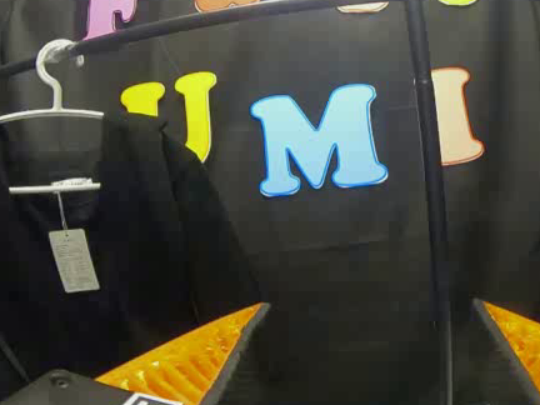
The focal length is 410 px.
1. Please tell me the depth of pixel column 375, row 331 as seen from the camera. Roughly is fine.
101 cm
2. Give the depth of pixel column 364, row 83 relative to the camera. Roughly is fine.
98 cm
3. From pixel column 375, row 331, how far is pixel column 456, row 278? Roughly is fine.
28 cm
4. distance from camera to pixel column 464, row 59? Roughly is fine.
91 cm
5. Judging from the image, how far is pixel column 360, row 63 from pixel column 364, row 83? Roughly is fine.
7 cm
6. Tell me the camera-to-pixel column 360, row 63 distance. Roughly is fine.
98 cm
